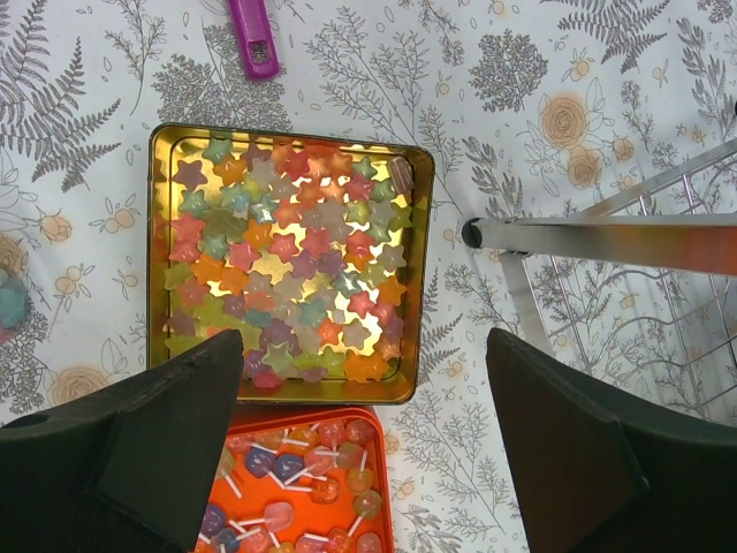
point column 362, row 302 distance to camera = 33.4 centimetres
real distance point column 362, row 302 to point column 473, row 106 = 16.8 centimetres
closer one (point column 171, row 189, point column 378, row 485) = point column 171, row 189
